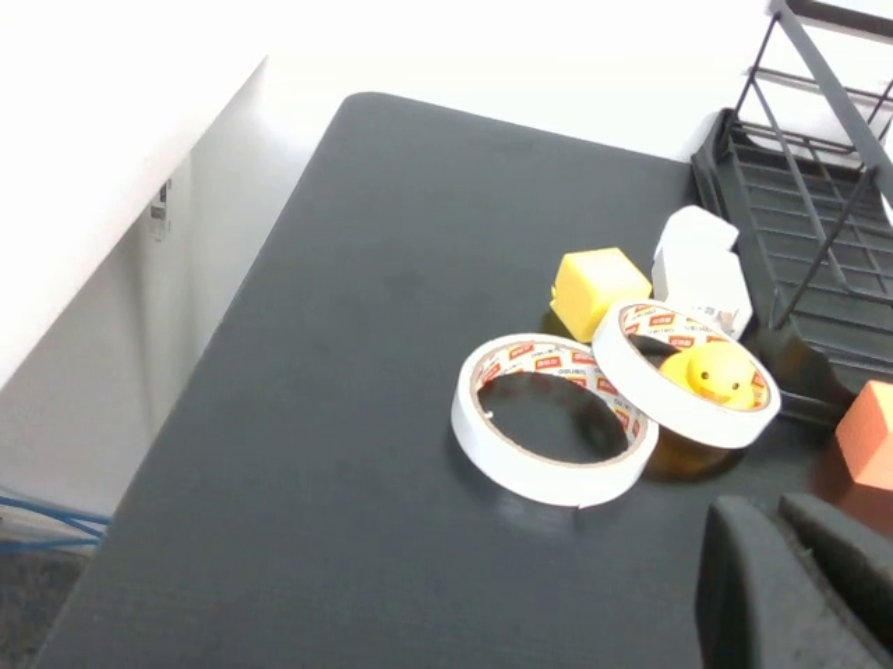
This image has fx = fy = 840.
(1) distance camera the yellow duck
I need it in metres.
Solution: 0.394
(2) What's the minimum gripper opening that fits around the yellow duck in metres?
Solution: 0.036
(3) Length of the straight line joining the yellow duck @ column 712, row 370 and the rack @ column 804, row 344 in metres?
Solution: 0.063
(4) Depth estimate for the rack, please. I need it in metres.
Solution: 0.424
